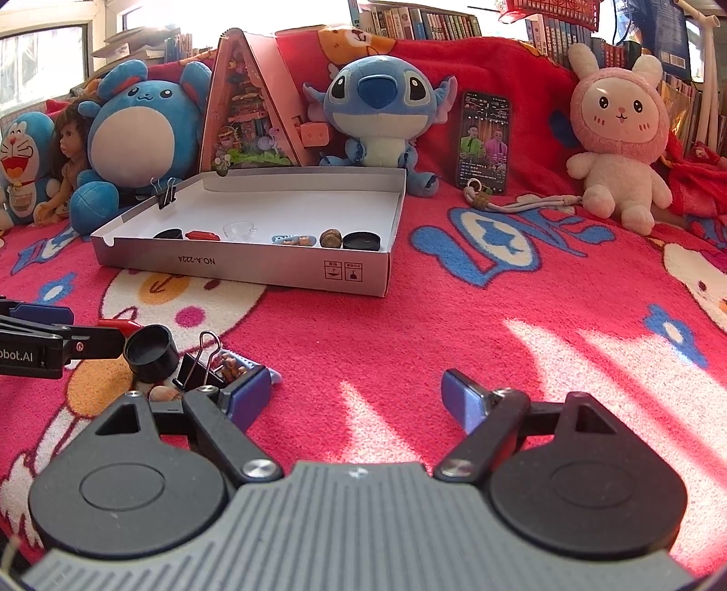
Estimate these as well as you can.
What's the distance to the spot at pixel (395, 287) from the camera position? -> That's 10 inches.
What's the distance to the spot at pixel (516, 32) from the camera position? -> That's 16 inches.
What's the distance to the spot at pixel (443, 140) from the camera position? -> That's 18 inches.
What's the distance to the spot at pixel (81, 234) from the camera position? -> That's 14 inches.
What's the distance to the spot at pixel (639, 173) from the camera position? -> That's 13 inches.
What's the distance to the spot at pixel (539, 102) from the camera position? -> That's 17 inches.
